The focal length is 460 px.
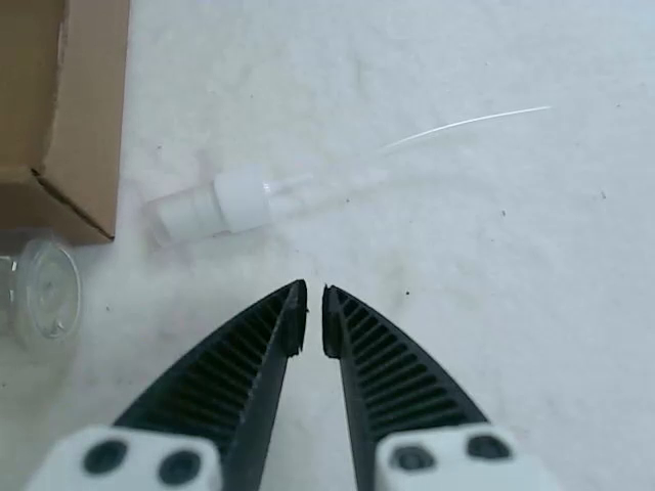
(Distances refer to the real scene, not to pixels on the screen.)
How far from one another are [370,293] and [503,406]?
0.208 feet

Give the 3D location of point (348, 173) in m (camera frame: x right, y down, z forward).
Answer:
(0.005, -0.031, 0.200)

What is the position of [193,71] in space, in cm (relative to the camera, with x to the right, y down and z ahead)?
(-6.7, -8.2, 21.6)

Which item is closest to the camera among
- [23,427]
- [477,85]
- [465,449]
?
[465,449]

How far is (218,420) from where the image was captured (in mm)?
87

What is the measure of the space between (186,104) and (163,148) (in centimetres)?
2.5

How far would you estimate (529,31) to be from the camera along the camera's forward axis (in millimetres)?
234

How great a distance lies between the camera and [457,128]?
21.2 centimetres

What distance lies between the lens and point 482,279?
18.7 cm

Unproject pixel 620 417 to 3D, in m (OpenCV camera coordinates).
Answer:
(0.106, 0.065, 0.173)

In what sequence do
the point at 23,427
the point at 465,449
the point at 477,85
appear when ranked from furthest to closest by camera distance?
the point at 477,85
the point at 23,427
the point at 465,449

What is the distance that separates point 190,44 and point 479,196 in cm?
15.3

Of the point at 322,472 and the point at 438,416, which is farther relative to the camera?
the point at 322,472

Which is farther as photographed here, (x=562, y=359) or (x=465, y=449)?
(x=562, y=359)

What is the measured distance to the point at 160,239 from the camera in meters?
0.185

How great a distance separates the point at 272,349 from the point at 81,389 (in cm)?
9.6

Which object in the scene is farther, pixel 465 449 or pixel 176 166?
pixel 176 166

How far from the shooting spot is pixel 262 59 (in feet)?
0.723

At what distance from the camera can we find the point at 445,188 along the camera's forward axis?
7.88 inches

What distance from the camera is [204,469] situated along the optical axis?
0.235 feet

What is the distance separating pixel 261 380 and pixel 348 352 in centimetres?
2.1

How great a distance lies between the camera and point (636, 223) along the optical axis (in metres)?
0.200

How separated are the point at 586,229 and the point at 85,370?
20.6 cm
